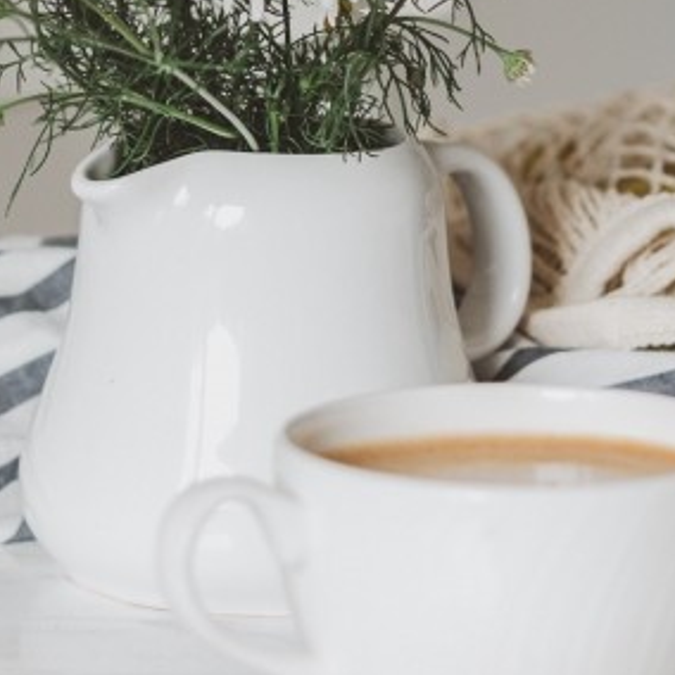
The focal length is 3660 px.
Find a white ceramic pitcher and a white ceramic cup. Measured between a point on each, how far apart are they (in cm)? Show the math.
White ceramic pitcher: pixel (245, 336), depth ≈ 92.1 cm
White ceramic cup: pixel (497, 578), depth ≈ 78.9 cm
Difference in the image plane ≈ 7.2 cm
Depth difference = 92.1 − 78.9 = 13.2 cm
Straight-line distance = √(difference in the image plane² + depth difference²) = √(7.2² + 13.2²) = 15.0 cm
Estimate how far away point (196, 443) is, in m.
0.92
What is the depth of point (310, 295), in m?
0.93
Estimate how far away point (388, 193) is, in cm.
93.0
